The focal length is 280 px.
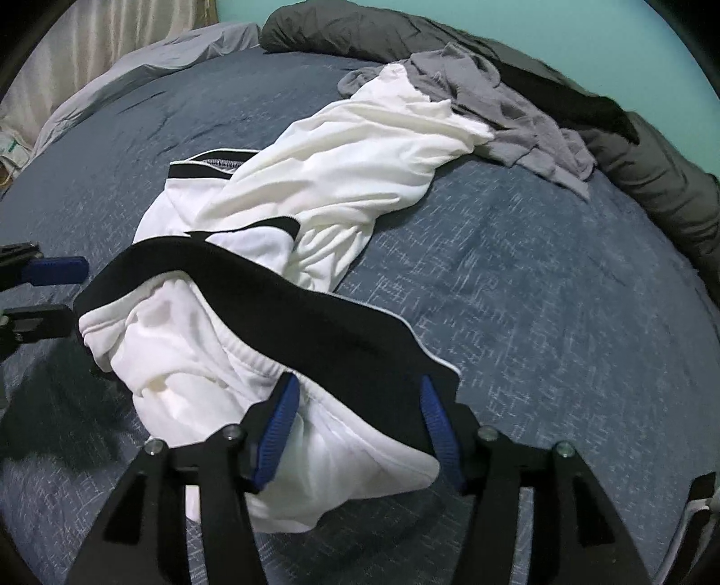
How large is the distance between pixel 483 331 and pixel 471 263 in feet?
0.192

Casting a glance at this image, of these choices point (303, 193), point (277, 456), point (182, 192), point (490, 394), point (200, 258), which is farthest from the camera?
point (182, 192)

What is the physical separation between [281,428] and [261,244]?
0.097 metres

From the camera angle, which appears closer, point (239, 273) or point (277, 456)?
point (277, 456)

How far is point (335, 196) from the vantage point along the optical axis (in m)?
0.182

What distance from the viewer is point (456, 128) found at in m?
0.269

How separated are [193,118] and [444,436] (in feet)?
1.683

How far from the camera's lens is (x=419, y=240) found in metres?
0.206

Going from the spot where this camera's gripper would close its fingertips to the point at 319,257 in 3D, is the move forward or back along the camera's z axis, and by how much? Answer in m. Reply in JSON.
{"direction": "forward", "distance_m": 0.046}

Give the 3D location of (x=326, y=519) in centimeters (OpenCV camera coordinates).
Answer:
(-1.7, 10.7, 11.0)

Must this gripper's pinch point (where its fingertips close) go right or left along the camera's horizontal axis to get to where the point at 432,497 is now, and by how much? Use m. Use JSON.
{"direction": "right", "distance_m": 0.038}

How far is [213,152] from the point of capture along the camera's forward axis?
8.59 inches

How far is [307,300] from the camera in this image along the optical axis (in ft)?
0.365

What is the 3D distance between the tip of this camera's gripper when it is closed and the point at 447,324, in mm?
75

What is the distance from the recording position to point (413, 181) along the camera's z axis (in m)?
0.227

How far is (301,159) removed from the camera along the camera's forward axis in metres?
0.204

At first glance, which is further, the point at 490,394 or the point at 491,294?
the point at 491,294

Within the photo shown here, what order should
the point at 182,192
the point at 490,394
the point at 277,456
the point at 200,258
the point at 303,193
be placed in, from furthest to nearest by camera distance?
1. the point at 182,192
2. the point at 303,193
3. the point at 490,394
4. the point at 200,258
5. the point at 277,456

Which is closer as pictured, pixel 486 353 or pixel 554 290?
pixel 486 353

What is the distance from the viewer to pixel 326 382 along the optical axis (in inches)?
4.14

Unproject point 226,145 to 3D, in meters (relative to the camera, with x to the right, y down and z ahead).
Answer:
(-0.158, -0.195, 0.259)

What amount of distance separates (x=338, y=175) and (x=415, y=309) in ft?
0.384

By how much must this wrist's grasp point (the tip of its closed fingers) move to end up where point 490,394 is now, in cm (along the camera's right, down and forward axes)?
(8.0, 1.6, 2.2)

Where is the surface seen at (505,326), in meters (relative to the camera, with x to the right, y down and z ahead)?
(0.104, 0.013, 0.176)

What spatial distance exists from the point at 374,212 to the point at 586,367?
213mm

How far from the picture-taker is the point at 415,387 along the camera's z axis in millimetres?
115

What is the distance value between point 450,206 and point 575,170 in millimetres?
339
